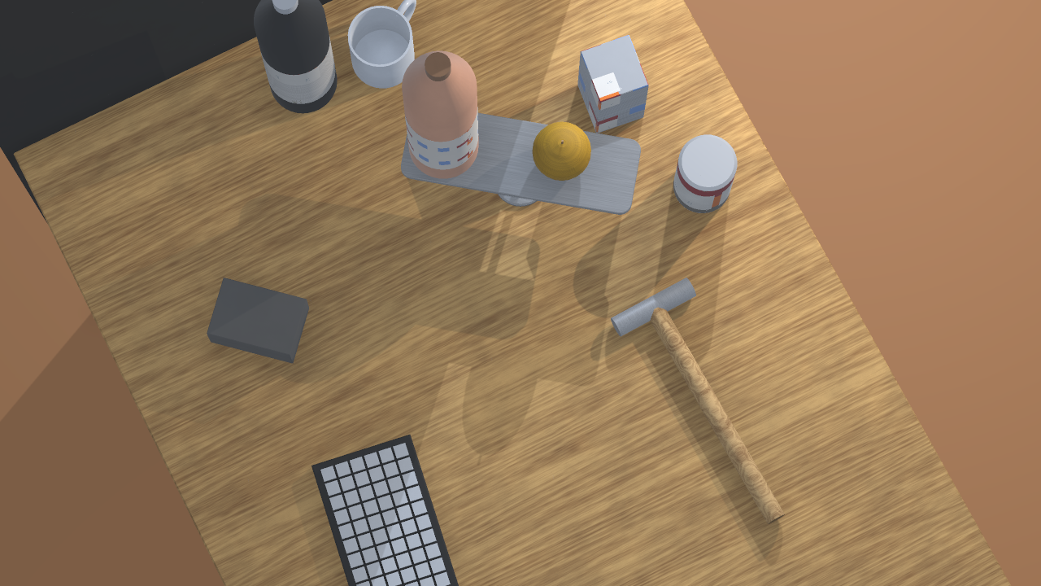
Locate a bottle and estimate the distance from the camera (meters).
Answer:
[296,53], 3.257 meters

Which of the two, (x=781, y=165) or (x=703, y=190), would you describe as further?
(x=781, y=165)

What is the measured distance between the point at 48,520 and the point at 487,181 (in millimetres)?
1230

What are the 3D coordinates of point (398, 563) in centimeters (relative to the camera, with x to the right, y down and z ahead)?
(-15.2, 33.6, 332.4)

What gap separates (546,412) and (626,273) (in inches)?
8.21

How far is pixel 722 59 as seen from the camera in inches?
174.18

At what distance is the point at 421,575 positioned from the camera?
10.893 feet

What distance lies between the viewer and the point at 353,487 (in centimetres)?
334.6

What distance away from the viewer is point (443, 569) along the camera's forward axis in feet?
10.900

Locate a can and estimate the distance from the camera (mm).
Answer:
[704, 173], 3352 mm

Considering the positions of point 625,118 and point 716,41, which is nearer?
point 625,118

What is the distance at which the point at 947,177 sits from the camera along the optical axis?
14.362 feet

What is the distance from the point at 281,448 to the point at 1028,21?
1693 mm

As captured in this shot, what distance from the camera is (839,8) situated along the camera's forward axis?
14.590ft

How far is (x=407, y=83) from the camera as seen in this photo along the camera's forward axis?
312.6cm

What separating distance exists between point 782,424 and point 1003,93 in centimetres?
123.0

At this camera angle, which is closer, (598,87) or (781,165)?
(598,87)

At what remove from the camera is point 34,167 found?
11.361 ft

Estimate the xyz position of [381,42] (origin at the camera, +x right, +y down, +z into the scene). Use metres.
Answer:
(-0.181, -0.327, 3.503)
